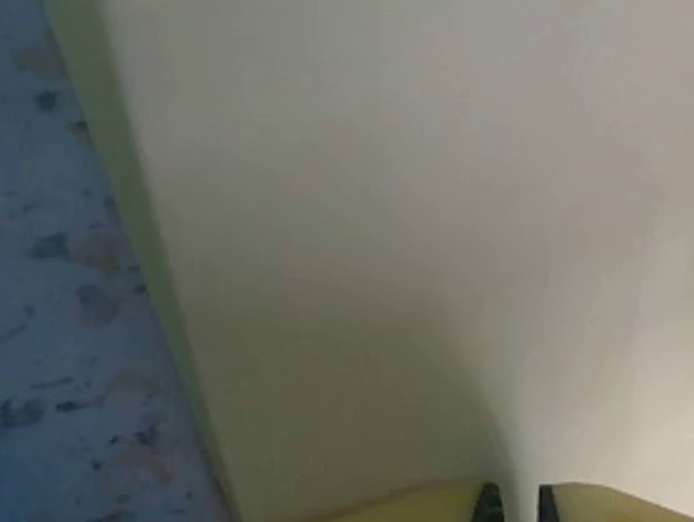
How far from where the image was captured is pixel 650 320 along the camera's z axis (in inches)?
3.86

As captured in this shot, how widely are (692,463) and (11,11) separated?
81mm

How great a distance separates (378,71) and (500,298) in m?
0.025

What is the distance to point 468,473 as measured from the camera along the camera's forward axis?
0.094 meters

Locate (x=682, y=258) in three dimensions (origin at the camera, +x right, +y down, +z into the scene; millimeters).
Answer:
(35, 0, 98)

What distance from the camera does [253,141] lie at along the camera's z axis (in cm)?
7.7

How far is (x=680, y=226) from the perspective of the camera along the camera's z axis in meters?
0.096

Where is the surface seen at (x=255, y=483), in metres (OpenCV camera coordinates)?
(-0.007, 0.018, 0.084)

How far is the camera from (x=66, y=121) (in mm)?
72

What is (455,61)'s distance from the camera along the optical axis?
0.082 m

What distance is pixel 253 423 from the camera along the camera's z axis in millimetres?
83

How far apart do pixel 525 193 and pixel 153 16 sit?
0.119 feet

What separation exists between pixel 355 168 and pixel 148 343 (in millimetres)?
21

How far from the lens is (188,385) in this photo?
0.080m

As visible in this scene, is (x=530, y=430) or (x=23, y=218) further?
(x=530, y=430)

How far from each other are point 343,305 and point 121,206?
0.020 m

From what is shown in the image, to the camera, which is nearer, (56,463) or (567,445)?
(56,463)

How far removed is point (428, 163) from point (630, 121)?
22mm

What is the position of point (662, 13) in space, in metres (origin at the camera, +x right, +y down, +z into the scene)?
(0.030, -0.024, 0.089)

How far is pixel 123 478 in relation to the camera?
8.0cm
